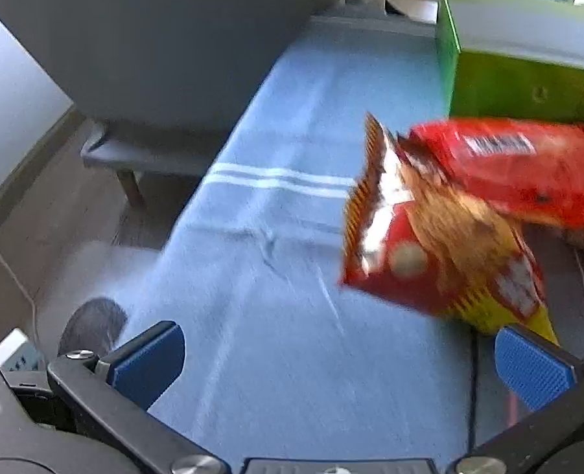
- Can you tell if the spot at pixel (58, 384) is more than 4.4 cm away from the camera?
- Yes.
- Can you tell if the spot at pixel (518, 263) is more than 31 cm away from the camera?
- No.
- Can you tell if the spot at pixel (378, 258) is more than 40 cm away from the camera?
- No.
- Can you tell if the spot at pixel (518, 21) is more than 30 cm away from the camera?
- Yes.
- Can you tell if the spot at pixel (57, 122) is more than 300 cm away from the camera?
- No.
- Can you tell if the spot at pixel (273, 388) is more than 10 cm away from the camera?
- Yes.
